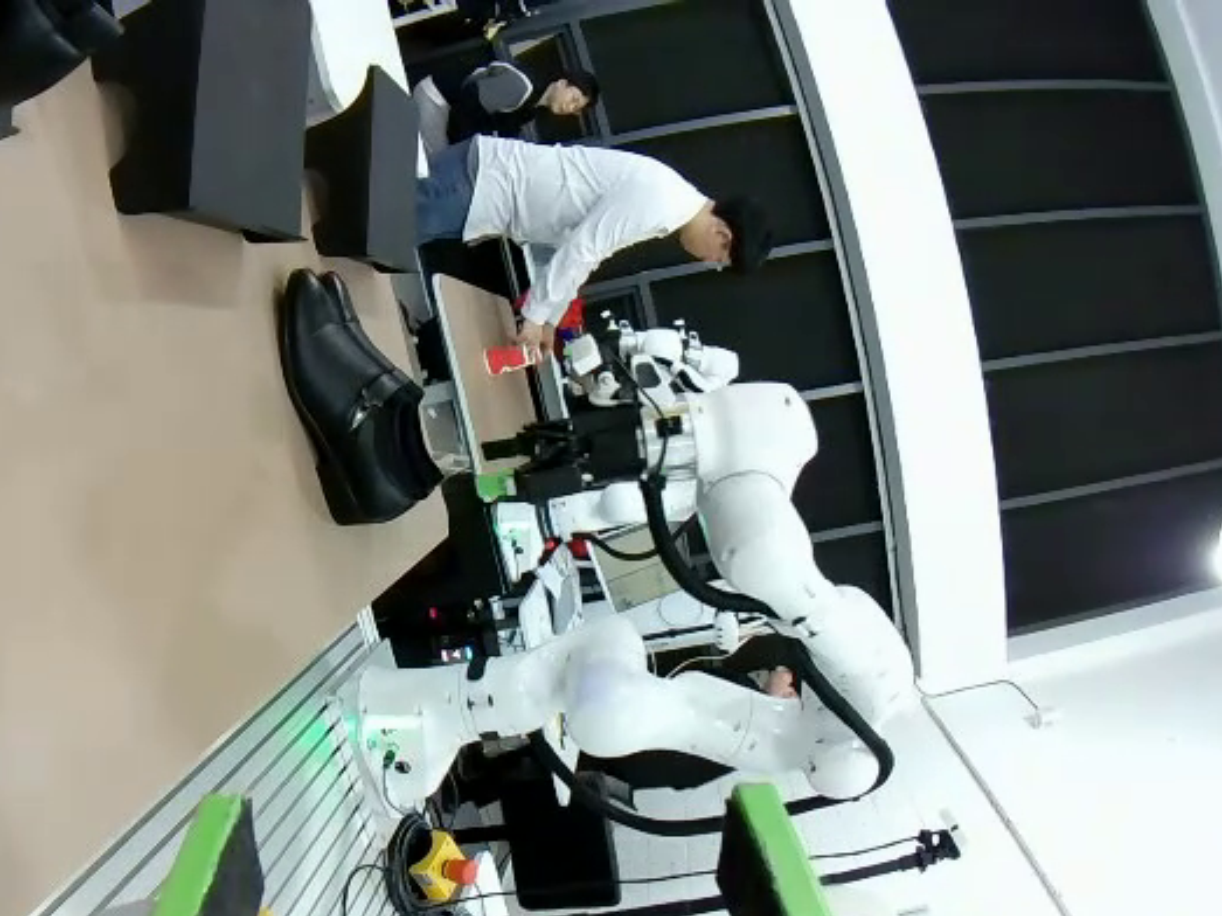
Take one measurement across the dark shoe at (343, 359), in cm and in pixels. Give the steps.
Real size: about 26.2 cm
Opposite edges: (314, 275), (397, 516)
Size in pixels = sqrt((397 - 314)^2 + (516 - 275)^2) = 255 px
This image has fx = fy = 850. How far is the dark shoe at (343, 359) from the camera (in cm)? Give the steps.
Depth = focal length * real size / size in pixels = 850 * 26.2 / 255 = 87.3 cm
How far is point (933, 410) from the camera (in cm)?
374.7
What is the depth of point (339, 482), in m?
0.833
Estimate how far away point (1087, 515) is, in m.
3.757
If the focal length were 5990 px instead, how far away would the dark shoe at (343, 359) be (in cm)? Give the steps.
Depth = focal length * real size / size in pixels = 5990 * 26.2 / 255 = 615.4 cm
